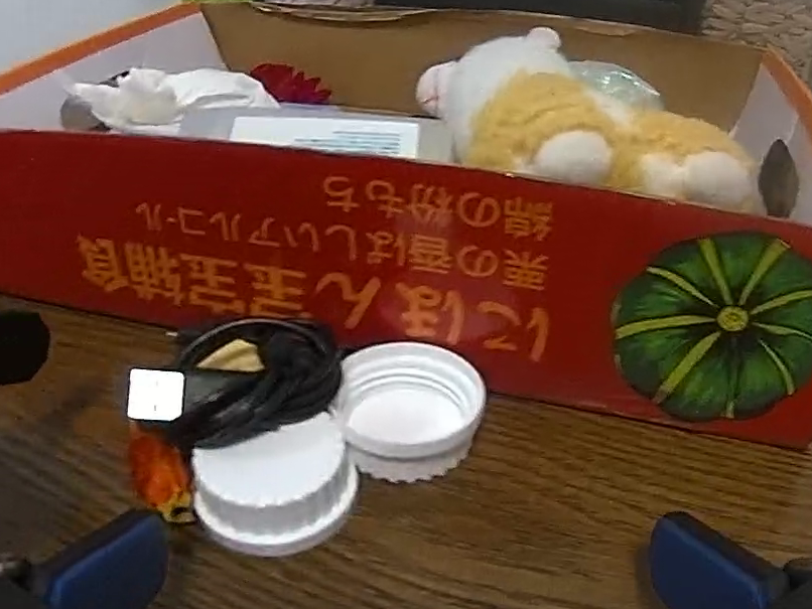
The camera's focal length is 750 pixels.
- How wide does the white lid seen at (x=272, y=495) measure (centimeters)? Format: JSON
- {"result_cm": 4.0}
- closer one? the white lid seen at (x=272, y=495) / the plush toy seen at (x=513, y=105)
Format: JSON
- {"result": "white lid"}
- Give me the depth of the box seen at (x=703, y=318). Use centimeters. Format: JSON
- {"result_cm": 18.5}
